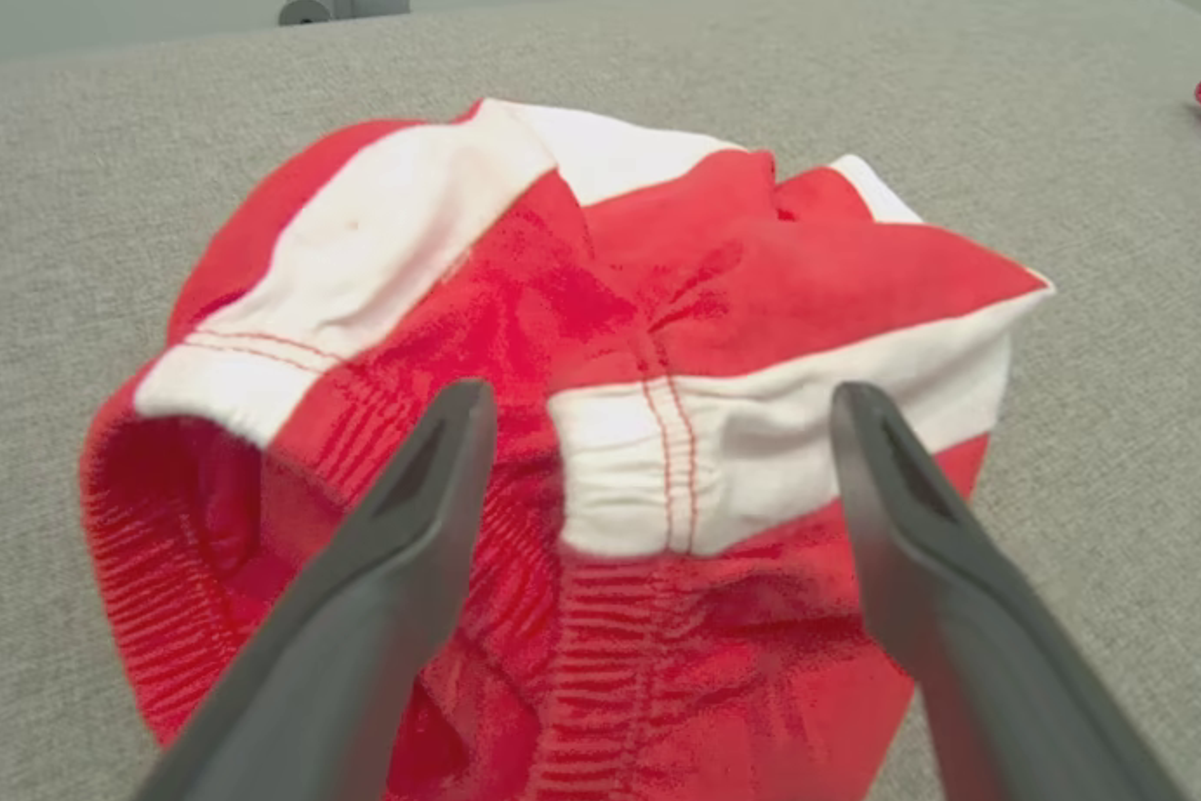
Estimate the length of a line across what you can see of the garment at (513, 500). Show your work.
Physical size ≈ 13.6 cm
Opposite edges: (184, 288), (888, 742)
Size in pixels = √((888 − 184)² + (742 − 288)²) = 838 px
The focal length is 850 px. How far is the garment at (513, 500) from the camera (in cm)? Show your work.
Distance = focal length × physical size ÷ size in pixels = 850 × 13.6 ÷ 838 = 13.8 cm
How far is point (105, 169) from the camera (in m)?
0.246
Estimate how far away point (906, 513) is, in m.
0.083
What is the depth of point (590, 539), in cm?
10.7
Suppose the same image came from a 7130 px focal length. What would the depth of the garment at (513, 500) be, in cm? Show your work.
Distance = focal length × physical size ÷ size in pixels = 7130 × 13.6 ÷ 838 = 115.7 cm
